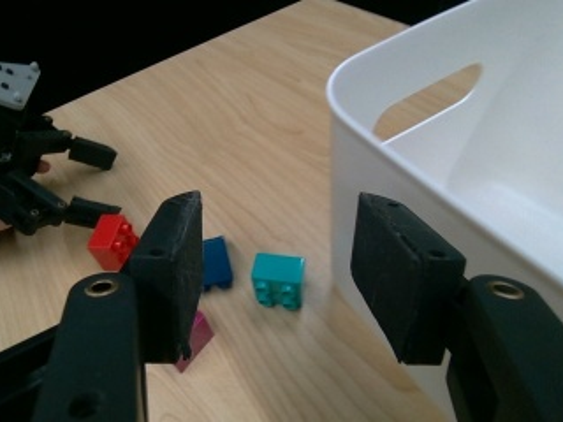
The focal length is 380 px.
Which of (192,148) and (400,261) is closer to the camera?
(400,261)

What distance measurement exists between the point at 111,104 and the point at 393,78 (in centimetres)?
36.8

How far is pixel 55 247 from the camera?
30.5cm

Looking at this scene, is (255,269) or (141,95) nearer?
(255,269)

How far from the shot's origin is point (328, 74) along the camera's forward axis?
0.44 m

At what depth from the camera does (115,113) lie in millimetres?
431

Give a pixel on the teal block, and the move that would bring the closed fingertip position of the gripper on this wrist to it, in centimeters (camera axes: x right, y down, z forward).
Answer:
(277, 280), offset (-0.2, 3.6, 12.2)

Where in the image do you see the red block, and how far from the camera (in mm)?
(113, 240), 266 mm

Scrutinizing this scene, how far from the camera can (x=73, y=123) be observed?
0.43 meters

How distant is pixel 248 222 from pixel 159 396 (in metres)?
0.14

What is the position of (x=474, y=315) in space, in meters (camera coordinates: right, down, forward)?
(0.033, 0.018, 0.069)

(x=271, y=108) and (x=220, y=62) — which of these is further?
(x=220, y=62)

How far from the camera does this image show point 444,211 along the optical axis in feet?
0.39

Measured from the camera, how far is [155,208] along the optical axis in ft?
1.07

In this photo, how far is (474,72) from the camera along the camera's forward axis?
0.42 metres

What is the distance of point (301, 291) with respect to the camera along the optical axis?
242 millimetres

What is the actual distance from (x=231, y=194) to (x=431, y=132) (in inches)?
6.47

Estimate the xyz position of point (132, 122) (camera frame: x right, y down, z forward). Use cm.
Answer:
(-16.8, -10.0, 41.6)

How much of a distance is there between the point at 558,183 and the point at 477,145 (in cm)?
5.6
